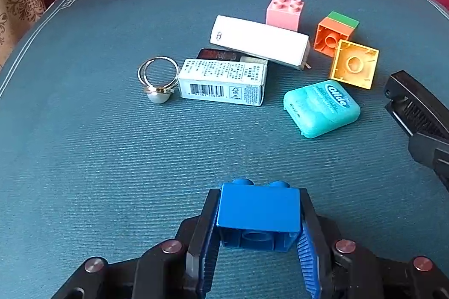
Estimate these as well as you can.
<question>In the camera's image, would moving the pink brick at (285, 12) straight to the left head it toward the yellow brick at (355, 64)? Return JSON.</question>
<answer>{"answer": "no"}</answer>
<question>Suppose a cable pulls the yellow brick at (355, 64) and the blue brick at (258, 209) toward the lens at the same speed. Does the blue brick at (258, 209) arrive first? Return JSON.</question>
<answer>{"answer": "yes"}</answer>
<question>If a cloth is pulled across the picture starting from the right edge, which gets covered first: the pink brick at (285, 12) or the yellow brick at (355, 64)? Return JSON.</question>
<answer>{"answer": "the yellow brick"}</answer>
